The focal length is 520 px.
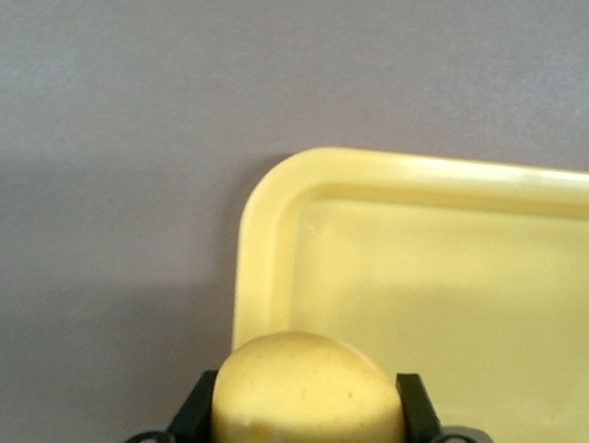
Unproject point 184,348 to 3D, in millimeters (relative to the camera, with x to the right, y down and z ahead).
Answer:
(-50, 58, 245)

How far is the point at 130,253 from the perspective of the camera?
0.784 ft

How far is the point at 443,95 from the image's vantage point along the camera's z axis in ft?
0.749

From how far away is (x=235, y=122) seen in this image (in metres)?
0.231

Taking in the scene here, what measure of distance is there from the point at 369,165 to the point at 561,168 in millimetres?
96

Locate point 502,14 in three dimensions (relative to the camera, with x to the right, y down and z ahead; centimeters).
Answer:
(9.3, -9.3, 22.4)

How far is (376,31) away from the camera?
0.225m

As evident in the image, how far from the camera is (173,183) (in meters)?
0.235

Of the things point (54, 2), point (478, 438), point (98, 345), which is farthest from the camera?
point (98, 345)

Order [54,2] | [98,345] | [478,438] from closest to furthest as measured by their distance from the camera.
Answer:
[478,438]
[54,2]
[98,345]

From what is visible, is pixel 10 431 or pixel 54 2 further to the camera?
pixel 10 431

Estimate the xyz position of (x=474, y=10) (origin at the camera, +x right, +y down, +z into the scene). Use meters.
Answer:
(0.080, -0.094, 0.223)

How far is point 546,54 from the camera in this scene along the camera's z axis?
0.749 ft

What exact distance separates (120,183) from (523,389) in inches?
8.36

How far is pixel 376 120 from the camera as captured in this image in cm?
23.0

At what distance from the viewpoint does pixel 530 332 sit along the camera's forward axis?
9.46 inches

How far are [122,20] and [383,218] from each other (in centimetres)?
13.9

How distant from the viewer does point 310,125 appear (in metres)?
0.231

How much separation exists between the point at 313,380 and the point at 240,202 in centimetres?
12.4

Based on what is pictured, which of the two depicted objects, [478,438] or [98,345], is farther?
[98,345]

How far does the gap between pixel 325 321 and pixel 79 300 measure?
4.35 inches

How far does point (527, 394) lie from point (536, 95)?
144 mm
